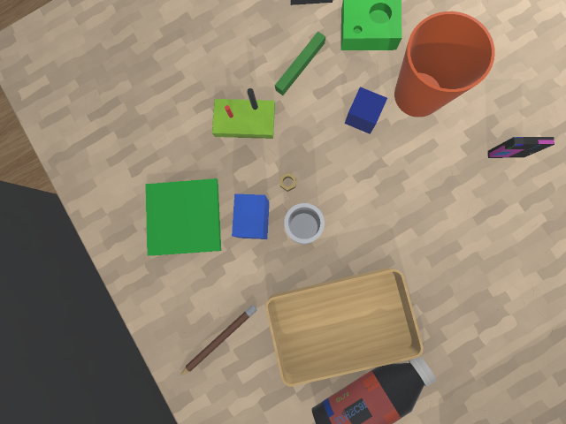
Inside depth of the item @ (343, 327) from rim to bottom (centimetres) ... 3.2 centimeters
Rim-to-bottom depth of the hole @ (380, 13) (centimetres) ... 1.4 centimeters
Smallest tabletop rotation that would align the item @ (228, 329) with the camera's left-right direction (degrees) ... 42°
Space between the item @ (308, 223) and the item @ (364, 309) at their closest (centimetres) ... 5.0 centimeters
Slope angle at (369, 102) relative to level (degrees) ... 0°
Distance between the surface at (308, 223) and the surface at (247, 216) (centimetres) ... 8.2 centimeters
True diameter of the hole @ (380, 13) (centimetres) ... 2.8 centimeters
